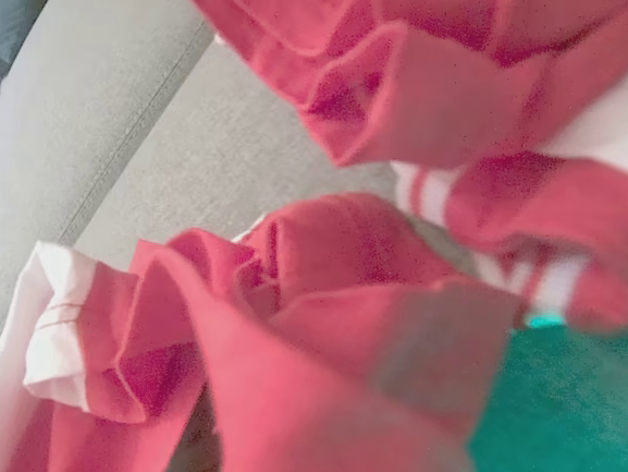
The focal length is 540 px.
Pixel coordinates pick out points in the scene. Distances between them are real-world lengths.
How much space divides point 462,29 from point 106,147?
1.524 ft

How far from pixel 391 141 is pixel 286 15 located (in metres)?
0.056

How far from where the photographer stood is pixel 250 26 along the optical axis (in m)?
0.136

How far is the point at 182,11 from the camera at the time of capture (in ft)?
1.649

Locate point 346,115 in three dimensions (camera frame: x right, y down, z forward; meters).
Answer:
(0.006, -0.023, 0.110)

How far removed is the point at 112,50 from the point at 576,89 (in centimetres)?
54.9

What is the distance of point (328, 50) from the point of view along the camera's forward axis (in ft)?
0.371

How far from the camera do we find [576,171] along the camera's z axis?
0.084m

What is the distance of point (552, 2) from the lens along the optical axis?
3.39 inches

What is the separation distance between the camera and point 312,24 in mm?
122

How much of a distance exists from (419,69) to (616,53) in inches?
1.22

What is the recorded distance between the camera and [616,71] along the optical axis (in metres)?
0.087

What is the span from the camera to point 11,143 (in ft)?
2.340

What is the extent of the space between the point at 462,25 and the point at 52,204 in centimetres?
51.1

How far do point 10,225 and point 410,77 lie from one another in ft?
1.935

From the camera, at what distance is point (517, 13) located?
86 mm

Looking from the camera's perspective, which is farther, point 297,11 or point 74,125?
point 74,125

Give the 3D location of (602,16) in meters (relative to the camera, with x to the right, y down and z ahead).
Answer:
(0.042, -0.031, 0.088)

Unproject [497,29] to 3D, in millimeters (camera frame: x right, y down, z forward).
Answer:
(27, -30, 87)
